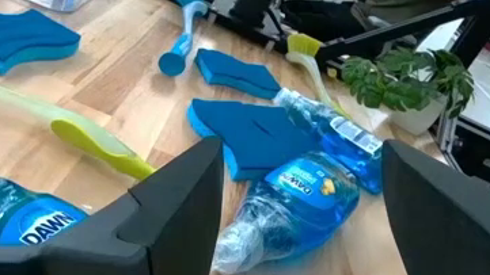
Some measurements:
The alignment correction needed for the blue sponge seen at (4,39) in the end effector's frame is 0.252 meters left and 0.039 meters down.
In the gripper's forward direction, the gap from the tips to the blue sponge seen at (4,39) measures 0.287 meters.
